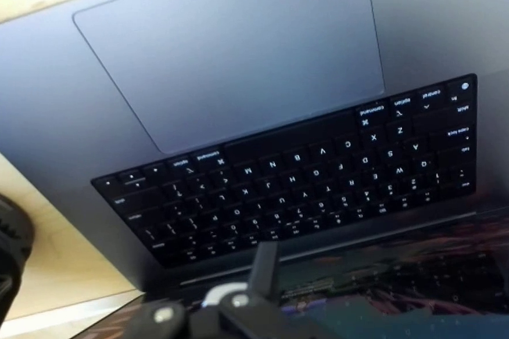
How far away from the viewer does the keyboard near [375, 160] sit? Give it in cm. Estimated at 32.5 cm.
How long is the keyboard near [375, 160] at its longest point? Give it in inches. I'd guess 11.0 in.
